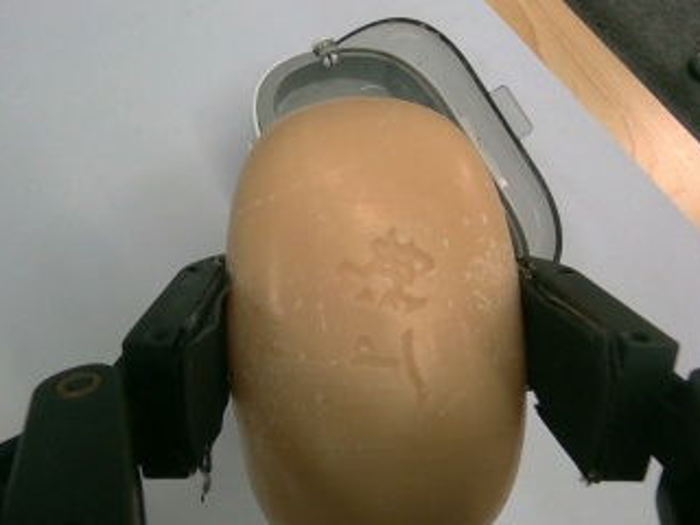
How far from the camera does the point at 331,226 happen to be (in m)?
0.080

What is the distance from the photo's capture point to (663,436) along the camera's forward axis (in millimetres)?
70

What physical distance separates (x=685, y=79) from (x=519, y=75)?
45.00 inches

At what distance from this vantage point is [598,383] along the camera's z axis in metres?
0.072

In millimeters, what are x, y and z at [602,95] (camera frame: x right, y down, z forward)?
(147, -98, 281)

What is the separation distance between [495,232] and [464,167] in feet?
0.045

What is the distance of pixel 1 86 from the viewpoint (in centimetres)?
21.0

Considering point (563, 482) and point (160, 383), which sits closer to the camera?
point (160, 383)

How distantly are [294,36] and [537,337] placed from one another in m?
0.209

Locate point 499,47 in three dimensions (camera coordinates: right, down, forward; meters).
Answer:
(0.080, -0.115, 0.256)

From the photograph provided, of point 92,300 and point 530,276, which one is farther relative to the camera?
point 92,300

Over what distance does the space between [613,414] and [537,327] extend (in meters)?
0.020

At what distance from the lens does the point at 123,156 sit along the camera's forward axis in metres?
0.211

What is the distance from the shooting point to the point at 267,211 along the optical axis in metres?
0.084

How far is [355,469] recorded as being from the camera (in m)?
0.074

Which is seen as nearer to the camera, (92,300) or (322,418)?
(322,418)

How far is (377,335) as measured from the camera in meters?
0.076

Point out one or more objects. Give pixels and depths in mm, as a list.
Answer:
- tan soap bar (377, 327): 76 mm
